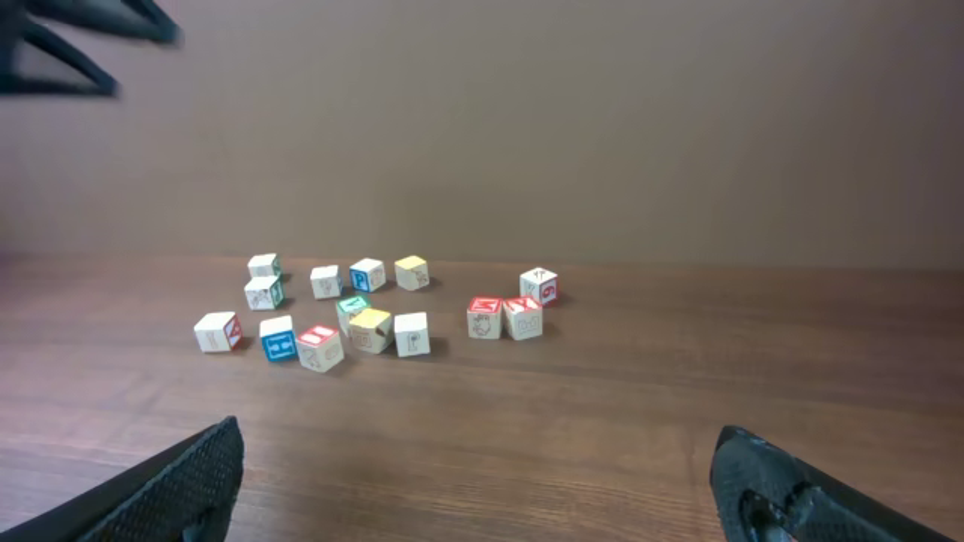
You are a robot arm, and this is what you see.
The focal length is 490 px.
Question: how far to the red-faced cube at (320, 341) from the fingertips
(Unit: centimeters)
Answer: 37

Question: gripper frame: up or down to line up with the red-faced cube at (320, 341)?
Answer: down

